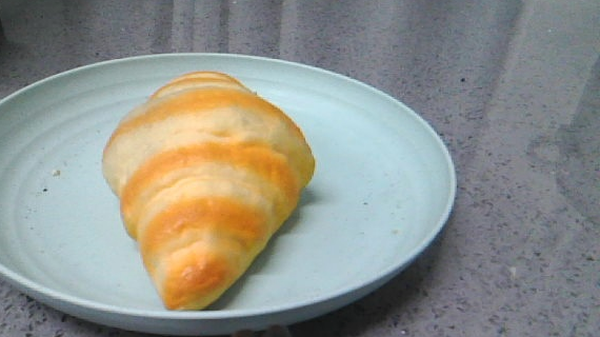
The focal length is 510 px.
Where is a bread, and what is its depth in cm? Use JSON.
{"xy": [205, 180], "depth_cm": 17.6}
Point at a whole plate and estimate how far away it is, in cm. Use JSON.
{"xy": [379, 176], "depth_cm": 24.3}
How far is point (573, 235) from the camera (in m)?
0.221
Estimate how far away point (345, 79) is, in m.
0.277
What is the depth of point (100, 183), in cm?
23.2
